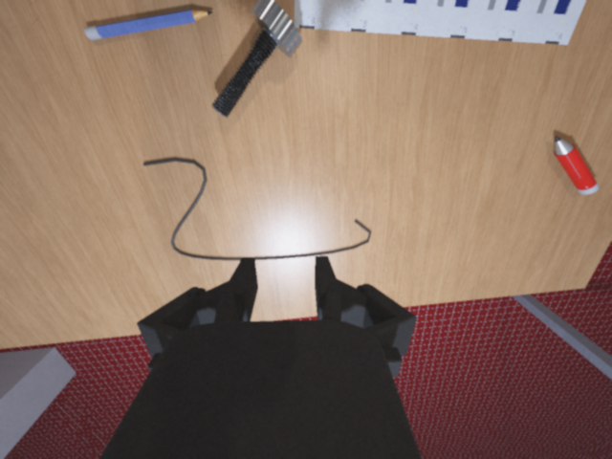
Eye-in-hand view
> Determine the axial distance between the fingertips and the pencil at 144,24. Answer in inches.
7.0 in
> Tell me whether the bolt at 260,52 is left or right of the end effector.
left
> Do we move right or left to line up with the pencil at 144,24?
left
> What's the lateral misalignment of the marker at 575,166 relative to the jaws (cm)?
right by 35.9 cm
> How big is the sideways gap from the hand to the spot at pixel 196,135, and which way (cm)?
left by 11.4 cm
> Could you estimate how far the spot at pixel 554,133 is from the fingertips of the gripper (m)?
0.389 m
